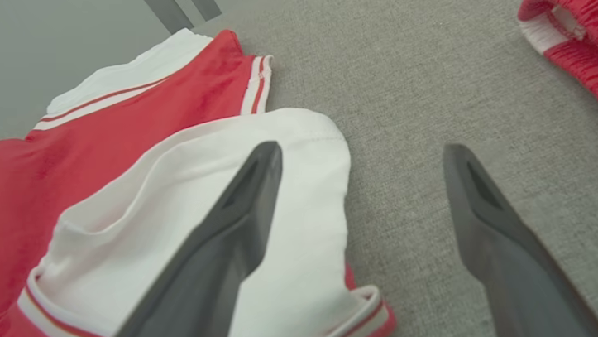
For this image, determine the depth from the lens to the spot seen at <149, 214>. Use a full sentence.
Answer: As far as I can tell, the spot seen at <149, 214> is 17.9 cm from the camera.
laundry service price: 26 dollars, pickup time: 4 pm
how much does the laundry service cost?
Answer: 26 dollars
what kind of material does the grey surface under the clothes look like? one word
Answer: fabric
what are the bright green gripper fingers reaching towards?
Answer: the fingers are grey, not green
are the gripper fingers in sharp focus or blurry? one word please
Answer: blurry
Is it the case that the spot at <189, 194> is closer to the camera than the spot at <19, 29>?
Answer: Yes
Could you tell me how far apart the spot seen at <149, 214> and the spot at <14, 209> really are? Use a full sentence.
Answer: distance from the spot seen at <149, 214> to the spot at <14, 209> is roughly 12.0 cm
